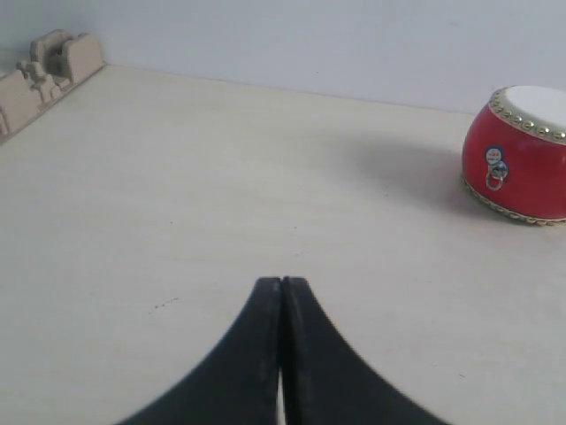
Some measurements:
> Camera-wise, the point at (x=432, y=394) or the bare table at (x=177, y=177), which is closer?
point at (x=432, y=394)
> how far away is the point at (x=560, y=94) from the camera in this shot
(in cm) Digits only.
44.2
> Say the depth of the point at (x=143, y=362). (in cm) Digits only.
28.3
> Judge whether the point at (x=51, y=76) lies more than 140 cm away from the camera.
No.
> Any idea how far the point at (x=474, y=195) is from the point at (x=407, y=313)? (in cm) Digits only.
19.9
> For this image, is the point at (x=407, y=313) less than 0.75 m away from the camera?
Yes.
